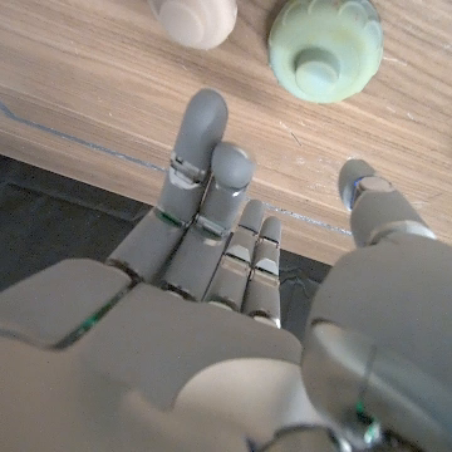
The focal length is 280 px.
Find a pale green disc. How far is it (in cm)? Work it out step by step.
Position in the image: (324, 47)
Endpoints: (269, 52), (382, 52)
Span in the image = 382 - 269 = 113 px
Actual span ≈ 6.1 cm
Distance = focal length · actual span / span in the image = 280 · 6.1 / 113 = 15.1 cm
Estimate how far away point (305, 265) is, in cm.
71.0
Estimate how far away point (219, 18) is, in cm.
15.2
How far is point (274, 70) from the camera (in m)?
0.17
